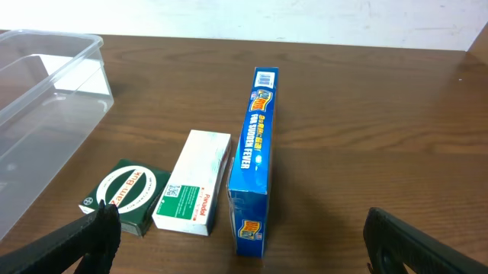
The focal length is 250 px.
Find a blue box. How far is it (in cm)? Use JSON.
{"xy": [249, 177], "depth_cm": 16.3}
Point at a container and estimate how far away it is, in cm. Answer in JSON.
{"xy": [56, 99], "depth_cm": 25.9}
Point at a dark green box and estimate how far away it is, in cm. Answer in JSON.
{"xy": [131, 187], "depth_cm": 24.4}
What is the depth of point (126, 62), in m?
0.48
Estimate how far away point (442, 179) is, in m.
0.30
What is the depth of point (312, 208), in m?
0.26
